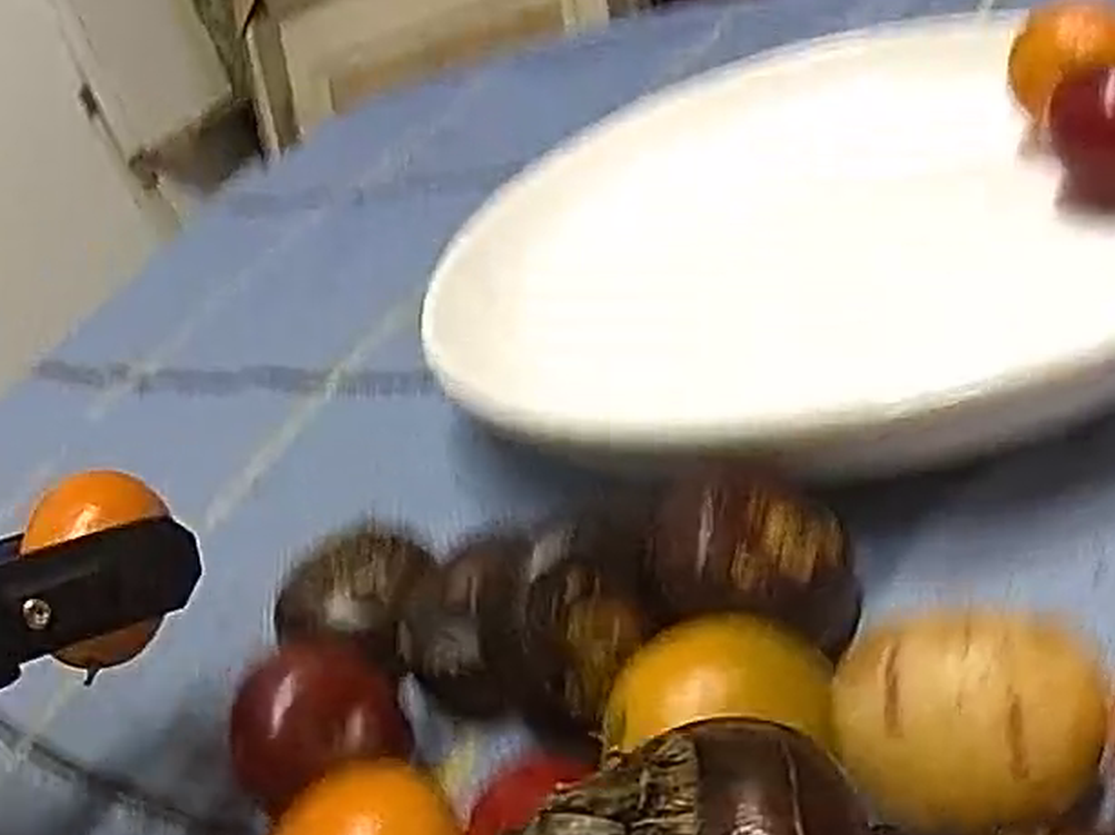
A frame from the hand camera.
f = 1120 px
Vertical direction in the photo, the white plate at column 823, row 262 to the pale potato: down.
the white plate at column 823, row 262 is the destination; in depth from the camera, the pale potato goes farther
